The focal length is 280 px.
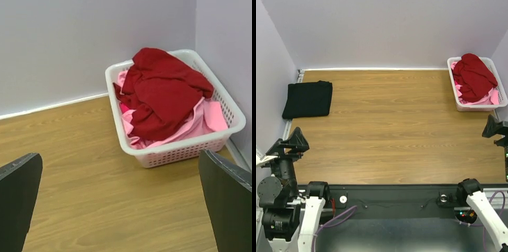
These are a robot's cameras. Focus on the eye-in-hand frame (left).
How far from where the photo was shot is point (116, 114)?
0.62 m

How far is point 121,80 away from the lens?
0.76m

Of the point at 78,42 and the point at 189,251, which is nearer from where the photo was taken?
the point at 189,251

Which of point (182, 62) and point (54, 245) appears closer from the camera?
point (54, 245)

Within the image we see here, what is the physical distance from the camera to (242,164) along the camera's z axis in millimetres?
612

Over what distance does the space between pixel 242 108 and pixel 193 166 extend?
0.17 m

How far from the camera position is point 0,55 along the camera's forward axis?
743 millimetres

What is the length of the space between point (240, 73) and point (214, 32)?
14.0 cm

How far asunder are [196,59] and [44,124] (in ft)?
1.53

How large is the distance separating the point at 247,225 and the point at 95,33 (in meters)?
0.72

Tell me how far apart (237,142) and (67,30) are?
0.52 metres

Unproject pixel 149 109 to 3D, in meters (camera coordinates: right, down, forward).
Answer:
(0.050, -0.037, 0.588)

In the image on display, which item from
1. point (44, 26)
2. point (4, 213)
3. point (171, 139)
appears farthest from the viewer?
point (44, 26)

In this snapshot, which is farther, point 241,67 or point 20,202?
point 241,67

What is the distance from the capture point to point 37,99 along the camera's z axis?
854 mm

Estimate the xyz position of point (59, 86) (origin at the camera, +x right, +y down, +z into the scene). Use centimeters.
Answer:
(-20.1, -12.1, 83.1)

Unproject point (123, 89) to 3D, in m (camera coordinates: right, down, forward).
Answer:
(-0.006, -0.094, 0.706)

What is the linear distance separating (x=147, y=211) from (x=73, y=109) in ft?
1.33

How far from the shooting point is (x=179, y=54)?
77.4 centimetres

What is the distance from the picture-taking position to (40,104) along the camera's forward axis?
0.87 metres

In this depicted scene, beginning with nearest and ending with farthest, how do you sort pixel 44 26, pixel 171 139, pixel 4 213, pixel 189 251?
pixel 4 213 < pixel 189 251 < pixel 171 139 < pixel 44 26

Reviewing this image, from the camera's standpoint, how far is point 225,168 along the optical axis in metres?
0.11

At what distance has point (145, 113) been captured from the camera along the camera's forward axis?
0.59m
